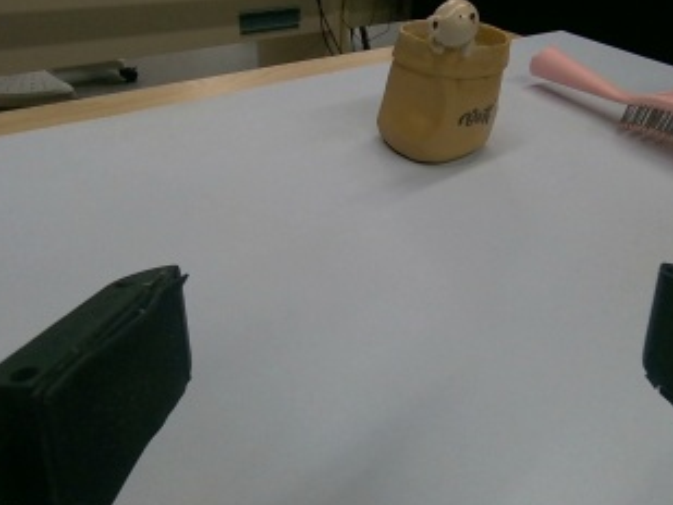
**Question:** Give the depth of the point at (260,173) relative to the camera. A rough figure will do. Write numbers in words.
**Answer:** twelve inches

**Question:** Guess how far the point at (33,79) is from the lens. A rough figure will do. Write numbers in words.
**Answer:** sixty-five inches

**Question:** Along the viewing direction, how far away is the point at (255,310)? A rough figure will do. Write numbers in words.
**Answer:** eight inches

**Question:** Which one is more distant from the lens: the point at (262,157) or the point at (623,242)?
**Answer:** the point at (262,157)

